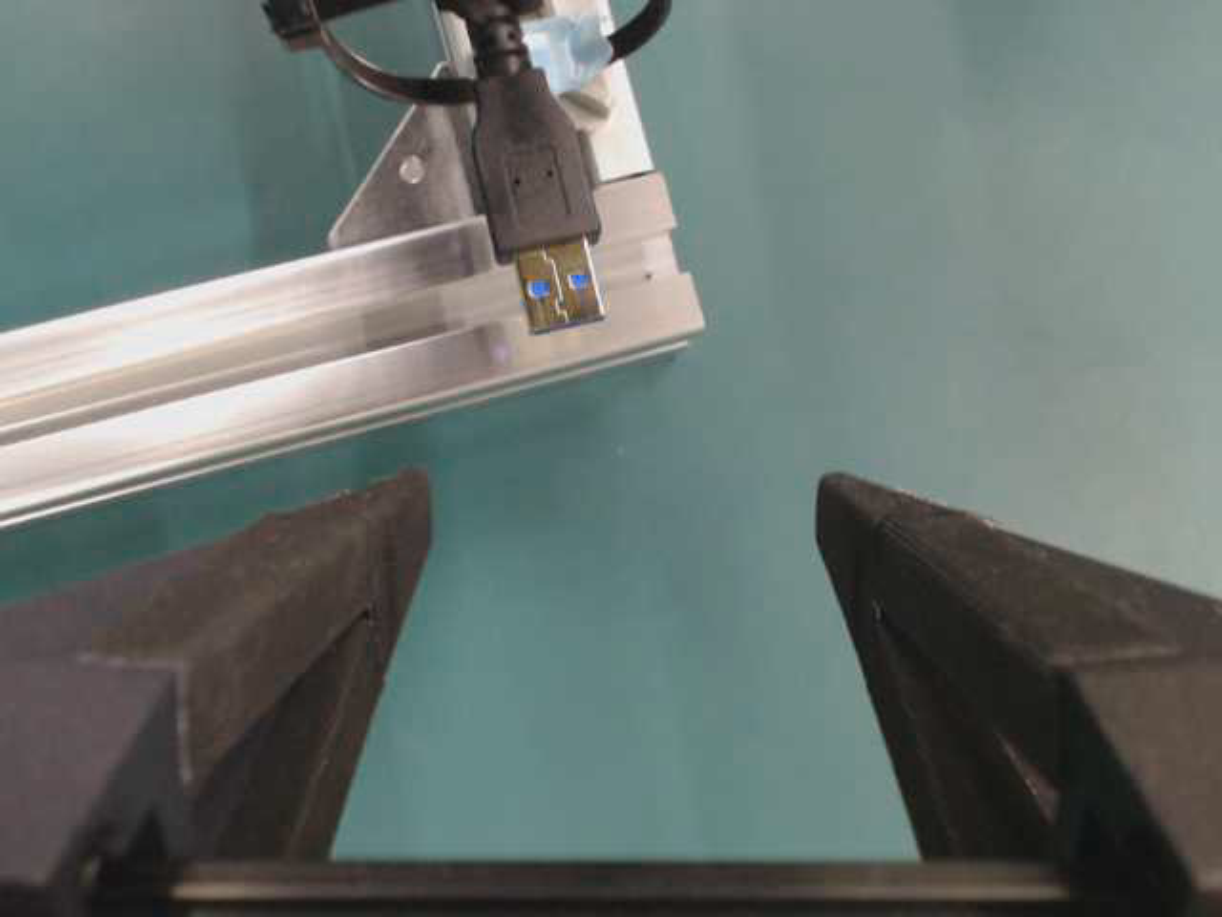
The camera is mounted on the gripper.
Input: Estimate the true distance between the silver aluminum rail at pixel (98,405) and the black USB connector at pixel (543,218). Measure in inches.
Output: 3.4
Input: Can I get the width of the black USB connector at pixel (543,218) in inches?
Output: 0.6
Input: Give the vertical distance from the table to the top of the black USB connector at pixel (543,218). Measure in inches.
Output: 2.4
